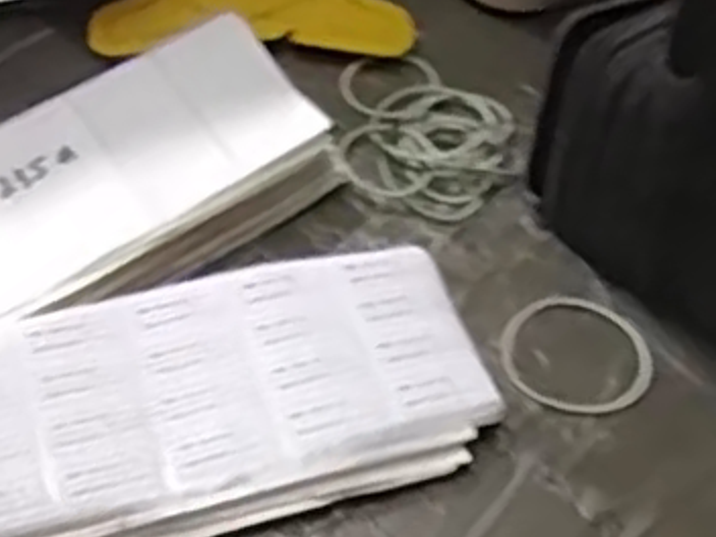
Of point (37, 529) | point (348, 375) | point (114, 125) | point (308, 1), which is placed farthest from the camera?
point (308, 1)

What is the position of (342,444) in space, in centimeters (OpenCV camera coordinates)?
(-0.6, 6.5, 43.7)

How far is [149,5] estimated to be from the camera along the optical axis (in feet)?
1.858

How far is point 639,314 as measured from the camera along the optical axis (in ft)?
1.611

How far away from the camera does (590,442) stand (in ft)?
1.511

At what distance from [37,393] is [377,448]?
128mm

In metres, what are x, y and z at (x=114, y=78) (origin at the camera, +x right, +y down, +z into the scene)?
(-0.105, -0.082, 0.518)

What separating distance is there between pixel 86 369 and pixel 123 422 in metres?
0.026

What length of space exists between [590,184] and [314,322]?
0.121 meters

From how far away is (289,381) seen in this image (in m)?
0.449

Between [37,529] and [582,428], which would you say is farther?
[582,428]

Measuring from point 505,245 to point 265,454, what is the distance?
147 millimetres

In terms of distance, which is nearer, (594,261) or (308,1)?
(594,261)

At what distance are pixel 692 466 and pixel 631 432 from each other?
25mm

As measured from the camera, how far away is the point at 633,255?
0.480m

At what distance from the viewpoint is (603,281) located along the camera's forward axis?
49.9 centimetres

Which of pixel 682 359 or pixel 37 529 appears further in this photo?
pixel 682 359

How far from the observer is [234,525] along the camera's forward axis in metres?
0.424

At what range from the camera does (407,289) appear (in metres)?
0.482

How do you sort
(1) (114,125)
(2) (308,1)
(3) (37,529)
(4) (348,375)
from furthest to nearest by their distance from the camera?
(2) (308,1), (1) (114,125), (4) (348,375), (3) (37,529)

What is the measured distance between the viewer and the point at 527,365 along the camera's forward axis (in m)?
0.479

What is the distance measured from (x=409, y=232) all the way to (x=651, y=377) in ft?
0.383

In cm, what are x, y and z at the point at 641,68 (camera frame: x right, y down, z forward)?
(10.0, -7.1, 44.6)
